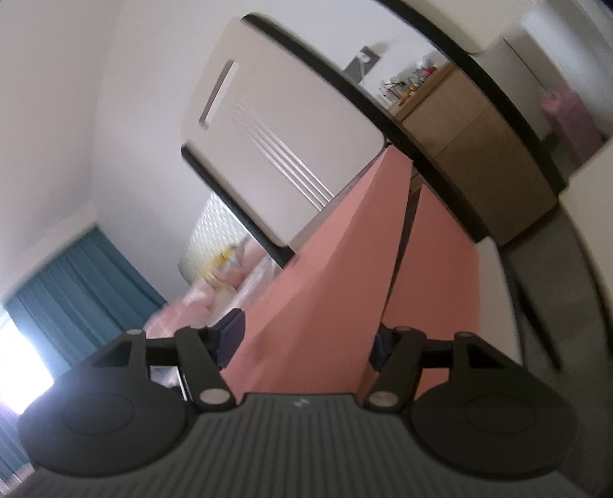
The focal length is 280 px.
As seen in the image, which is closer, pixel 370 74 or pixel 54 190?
pixel 370 74

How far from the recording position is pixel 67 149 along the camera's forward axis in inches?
75.93

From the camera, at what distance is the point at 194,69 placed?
134.4 cm

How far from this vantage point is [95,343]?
2.297m

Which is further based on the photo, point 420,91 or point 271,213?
point 420,91

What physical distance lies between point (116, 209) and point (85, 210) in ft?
2.338

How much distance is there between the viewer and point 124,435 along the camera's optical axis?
0.039 m

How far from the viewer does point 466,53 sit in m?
0.227

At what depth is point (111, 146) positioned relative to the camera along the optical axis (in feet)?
6.718

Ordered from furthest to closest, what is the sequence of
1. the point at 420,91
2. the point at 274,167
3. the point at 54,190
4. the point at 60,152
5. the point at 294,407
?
the point at 54,190 > the point at 60,152 > the point at 420,91 > the point at 274,167 > the point at 294,407

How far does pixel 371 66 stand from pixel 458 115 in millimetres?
569

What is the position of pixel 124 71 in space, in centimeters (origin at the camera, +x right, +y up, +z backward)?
(-129.8, 132.1, -155.6)

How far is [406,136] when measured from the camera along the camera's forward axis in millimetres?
329

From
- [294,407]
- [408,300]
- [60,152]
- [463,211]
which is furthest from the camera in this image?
[60,152]

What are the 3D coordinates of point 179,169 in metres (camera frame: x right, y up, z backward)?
(-0.819, 0.541, -1.813)

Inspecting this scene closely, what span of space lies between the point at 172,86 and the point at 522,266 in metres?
1.992

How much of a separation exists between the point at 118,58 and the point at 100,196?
1.581m

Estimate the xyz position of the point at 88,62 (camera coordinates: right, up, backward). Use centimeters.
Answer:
(-168.7, 149.8, -146.8)

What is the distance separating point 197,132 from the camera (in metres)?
0.516

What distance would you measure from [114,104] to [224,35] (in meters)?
2.114

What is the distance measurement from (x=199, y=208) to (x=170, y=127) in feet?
1.993

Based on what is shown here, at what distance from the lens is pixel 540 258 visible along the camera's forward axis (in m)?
0.624

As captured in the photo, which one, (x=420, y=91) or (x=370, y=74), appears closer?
(x=420, y=91)
